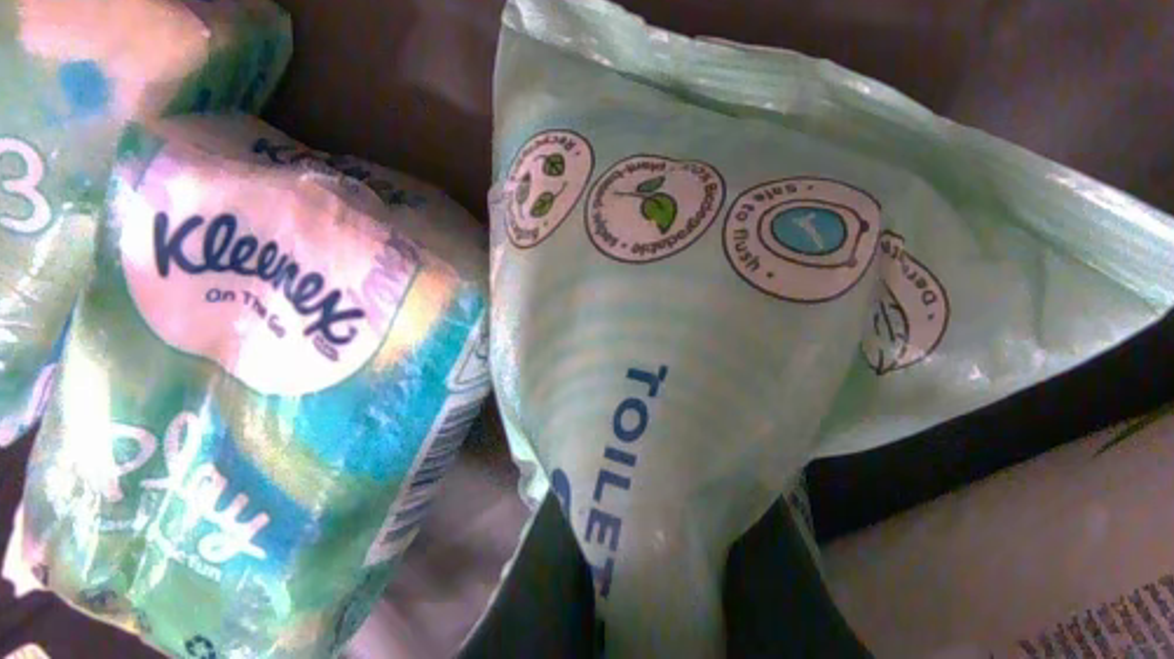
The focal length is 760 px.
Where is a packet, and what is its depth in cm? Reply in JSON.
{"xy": [272, 392], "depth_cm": 9.6}
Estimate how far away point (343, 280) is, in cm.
9.4
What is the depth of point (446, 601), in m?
0.13
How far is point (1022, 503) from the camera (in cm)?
10.7
